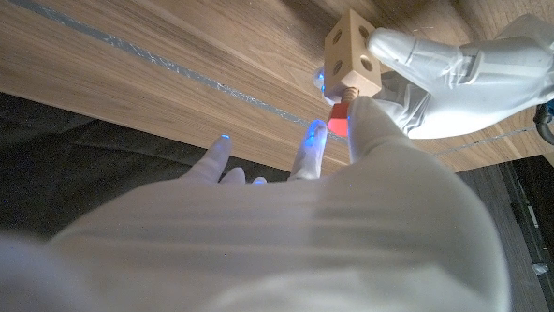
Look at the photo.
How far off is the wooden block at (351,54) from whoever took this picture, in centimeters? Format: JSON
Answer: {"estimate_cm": 14.8}
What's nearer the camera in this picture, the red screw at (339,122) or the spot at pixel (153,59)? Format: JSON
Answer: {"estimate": "red screw at (339,122)"}
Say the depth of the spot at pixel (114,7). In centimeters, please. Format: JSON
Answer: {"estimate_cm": 25.0}
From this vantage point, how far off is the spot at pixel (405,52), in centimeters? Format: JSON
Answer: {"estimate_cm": 15.0}
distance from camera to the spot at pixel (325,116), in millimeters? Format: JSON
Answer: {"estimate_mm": 446}
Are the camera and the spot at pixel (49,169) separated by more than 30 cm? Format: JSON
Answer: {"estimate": true}
